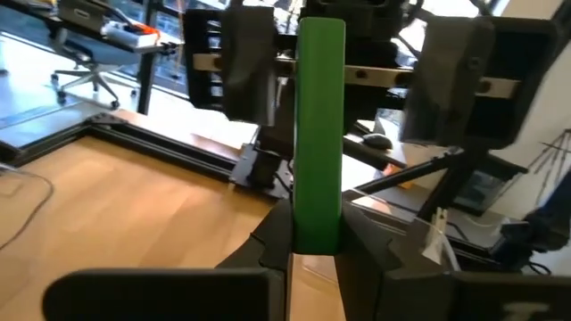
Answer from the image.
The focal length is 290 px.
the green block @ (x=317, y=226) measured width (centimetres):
1.5
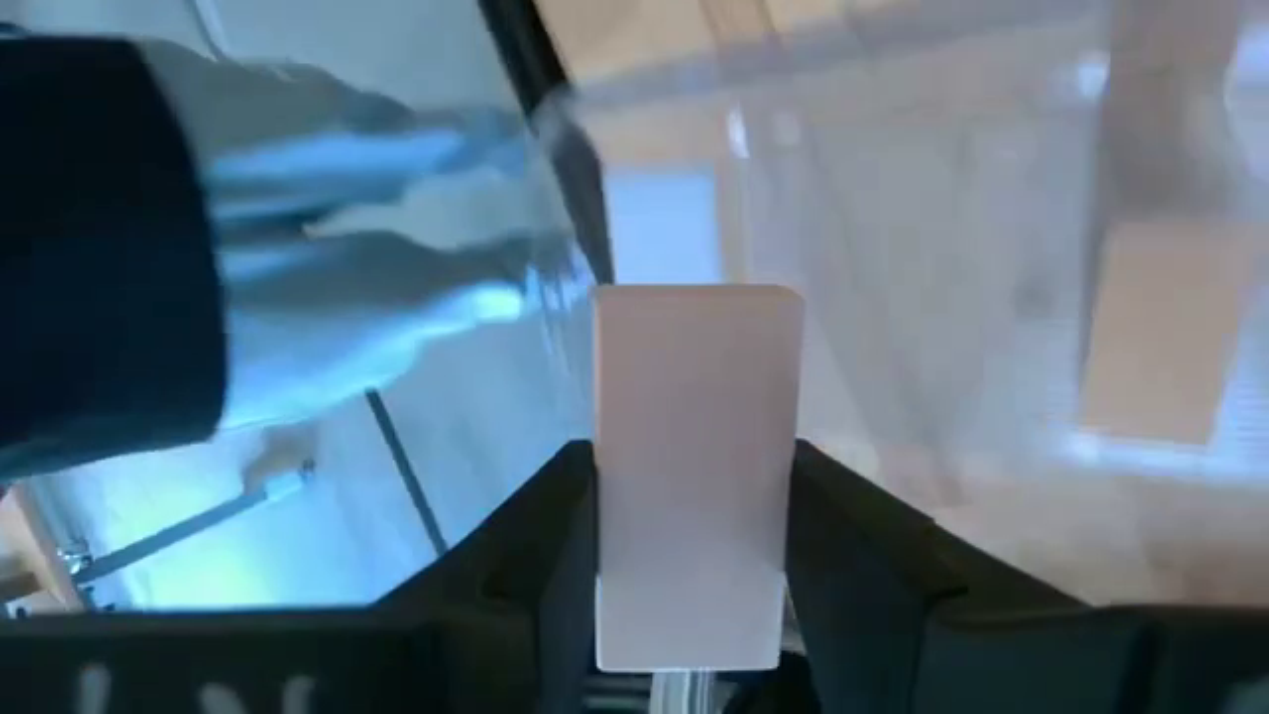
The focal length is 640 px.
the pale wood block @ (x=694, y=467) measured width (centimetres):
2.7
